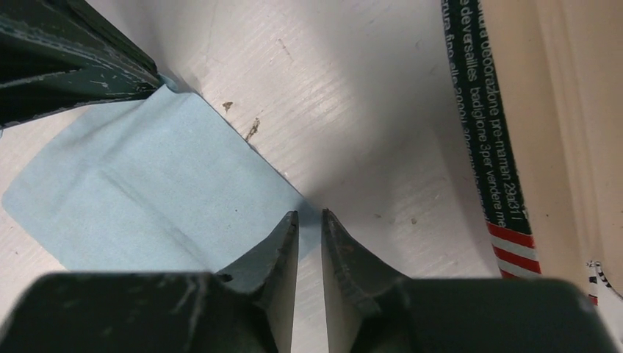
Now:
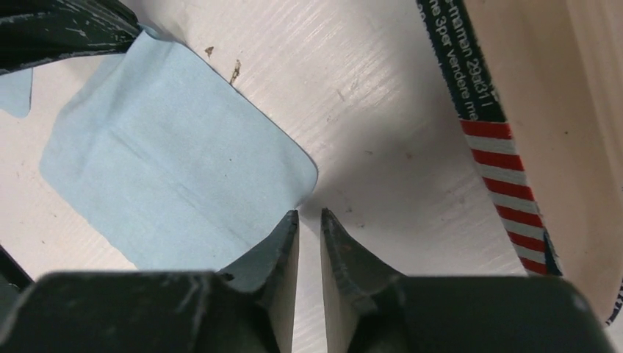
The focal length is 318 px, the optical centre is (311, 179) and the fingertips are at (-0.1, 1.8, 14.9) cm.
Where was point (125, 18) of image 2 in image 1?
[148, 69]
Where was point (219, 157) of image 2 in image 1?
[224, 207]
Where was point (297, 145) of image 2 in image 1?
[305, 202]
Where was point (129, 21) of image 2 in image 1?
[152, 72]
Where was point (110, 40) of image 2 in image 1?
[130, 90]
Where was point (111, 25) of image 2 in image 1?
[137, 79]
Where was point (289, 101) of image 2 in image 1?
[302, 161]
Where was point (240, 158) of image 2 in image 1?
[247, 210]
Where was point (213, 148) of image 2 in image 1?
[219, 199]
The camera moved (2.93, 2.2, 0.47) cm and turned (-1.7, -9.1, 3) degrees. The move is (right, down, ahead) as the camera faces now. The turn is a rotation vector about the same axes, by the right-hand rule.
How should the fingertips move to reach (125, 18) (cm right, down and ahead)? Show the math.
Same point in image 1: (148, 69)
Lens distortion: small
With the camera's turn undone = (148, 69) rotated by (1.7, 9.1, -3) degrees = (201, 73)
Shift in x = 201 - 125 = 76 px
Pixels from centre = 201 - 311 = -110 px
Depth = (focal length * move right - pixels from centre * move ahead) / shift = (318 * 2.93 - (-110) * 0.47) / 76 = (931.74 - (-51.7)) / 76 = 983.44 / 76 = 12.9 cm
Right of the camera ≈ -7.7 cm
Down from the camera ≈ -6.6 cm
From the fingertips = (right, down, depth) - fingertips = (-7.7, -6.6, 12.9) - (-0.1, 1.8, 14.9) = (-7.6, -8.4, -2.0) cm
Would the fingertips close on that exact spot? no
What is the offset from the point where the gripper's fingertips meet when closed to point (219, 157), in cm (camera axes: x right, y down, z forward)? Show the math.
Same point in image 1: (224, 207)
Lens distortion: small
With the camera's turn undone = (224, 207) rotated by (1.7, 9.1, -3) degrees = (278, 200)
Shift in x = 278 - 219 = 59 px
Pixels from centre = 278 - 311 = -33 px
Depth = (focal length * move right - pixels from centre * move ahead) / shift = (318 * 2.93 - (-33) * 0.47) / 59 = (931.74 - (-15.51)) / 59 = 947.25 / 59 = 16.1 cm
Right of the camera = (x - centre x) * depth / focal length = (219 - 311) * 16.1 / 318 = -4.7 cm
Down from the camera = (y - centre y) * depth / focal length = (157 - 179) * 16.1 / 318 = -1.1 cm
From the fingertips = (right, down, depth) - fingertips = (-4.7, -1.1, 16.1) - (-0.1, 1.8, 14.9) = (-4.6, -2.9, 1.2) cm
Would the fingertips close on that exact spot? no
